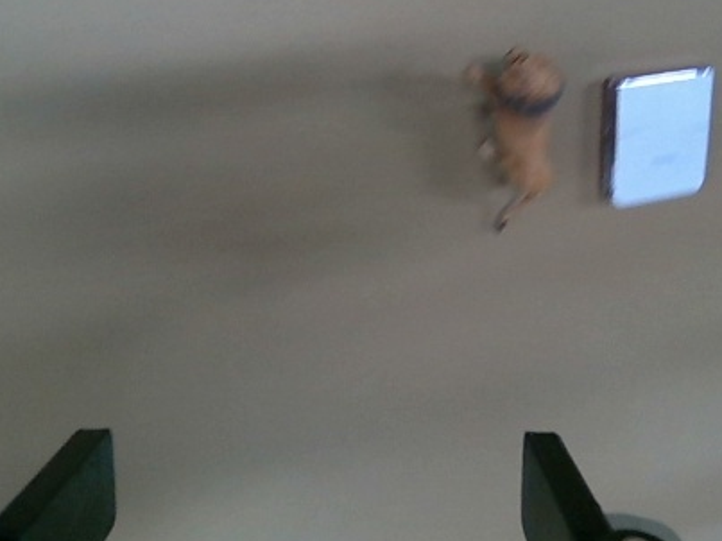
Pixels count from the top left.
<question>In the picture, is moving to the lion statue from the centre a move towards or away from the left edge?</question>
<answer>away from</answer>
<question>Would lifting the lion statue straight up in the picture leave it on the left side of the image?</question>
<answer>no</answer>
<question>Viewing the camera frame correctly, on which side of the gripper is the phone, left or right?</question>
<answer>right</answer>
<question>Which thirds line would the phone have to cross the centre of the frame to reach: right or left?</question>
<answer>left</answer>
